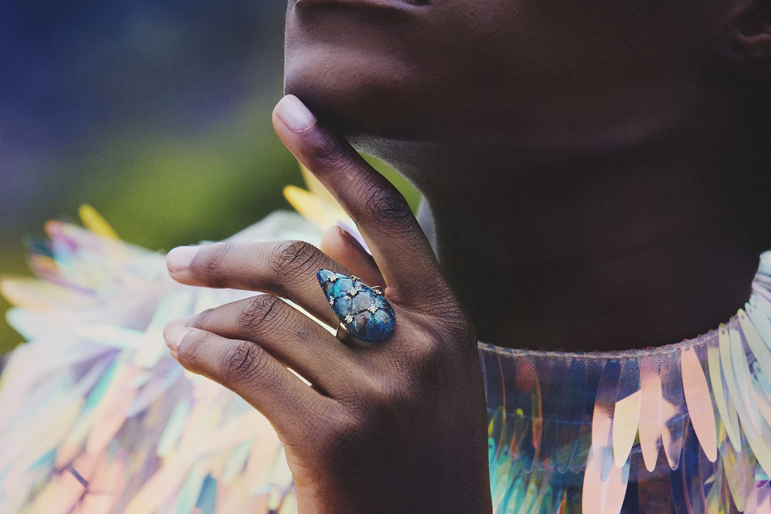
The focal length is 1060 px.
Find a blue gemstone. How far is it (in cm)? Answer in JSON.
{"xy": [358, 307], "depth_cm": 30.3}
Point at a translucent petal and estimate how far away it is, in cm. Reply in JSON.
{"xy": [723, 386], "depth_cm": 36.9}
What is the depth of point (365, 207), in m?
0.328
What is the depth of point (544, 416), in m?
0.368
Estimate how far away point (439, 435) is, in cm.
31.2
